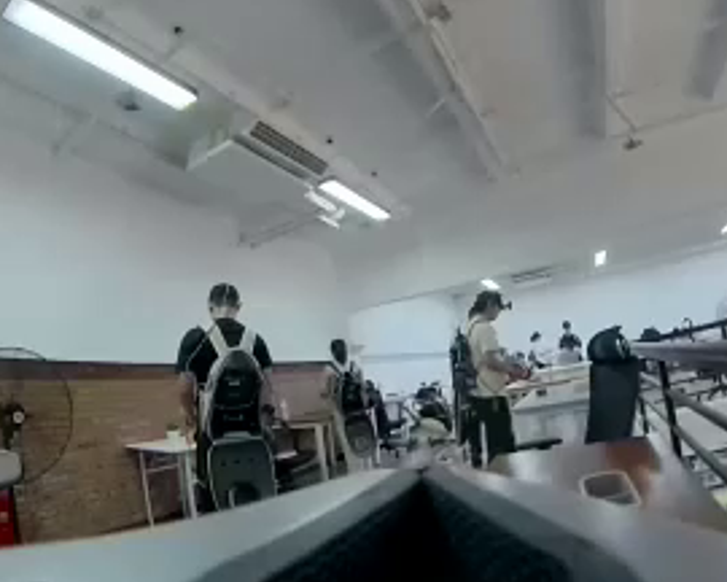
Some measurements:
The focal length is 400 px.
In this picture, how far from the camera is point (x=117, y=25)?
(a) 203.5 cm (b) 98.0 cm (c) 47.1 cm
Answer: a
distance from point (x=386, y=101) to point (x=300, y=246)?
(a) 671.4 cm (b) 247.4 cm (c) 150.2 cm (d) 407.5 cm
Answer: b
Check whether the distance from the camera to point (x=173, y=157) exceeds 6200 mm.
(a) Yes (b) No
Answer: b
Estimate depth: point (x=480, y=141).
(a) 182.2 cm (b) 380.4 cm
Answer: b
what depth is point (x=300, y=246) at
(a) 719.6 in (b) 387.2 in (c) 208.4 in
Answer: c
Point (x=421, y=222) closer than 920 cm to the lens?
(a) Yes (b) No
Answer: a
